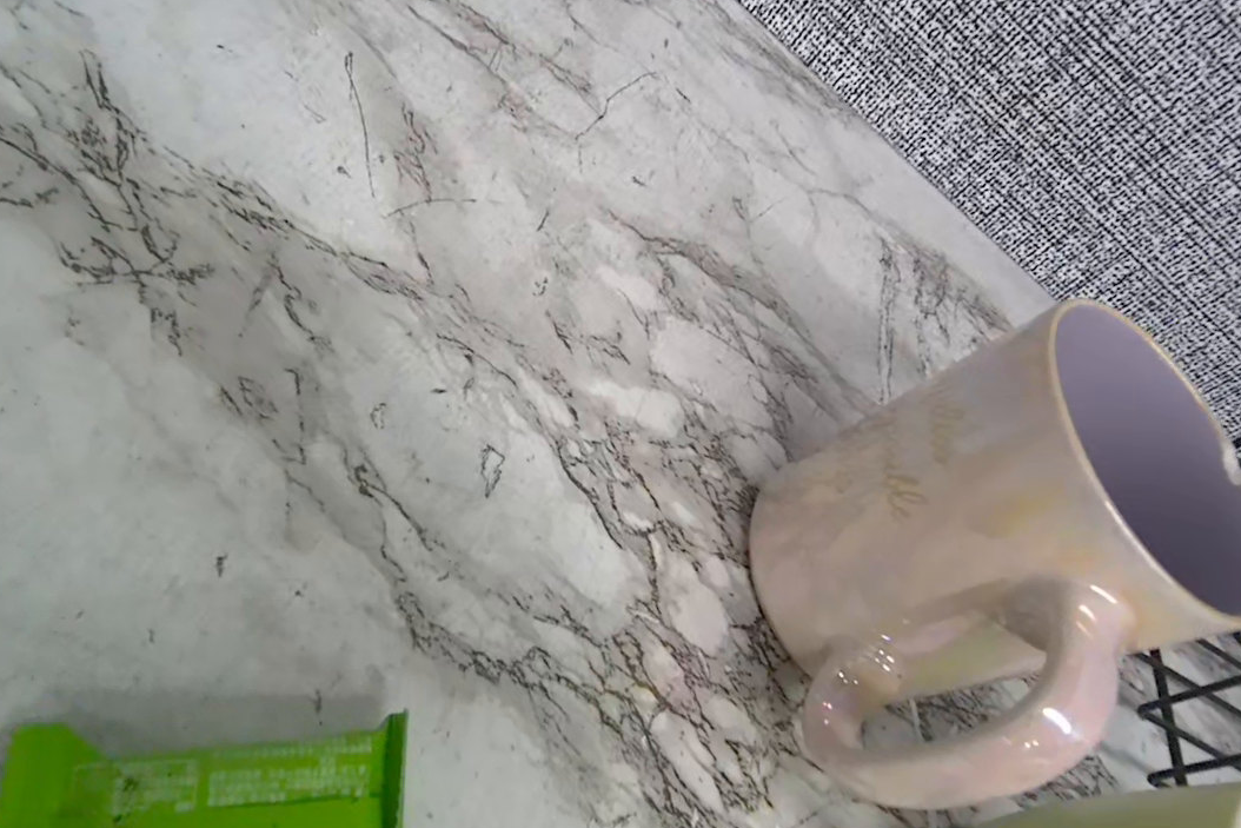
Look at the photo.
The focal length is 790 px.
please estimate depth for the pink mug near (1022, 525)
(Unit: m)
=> 0.195 m
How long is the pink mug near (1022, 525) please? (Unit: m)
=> 0.136 m
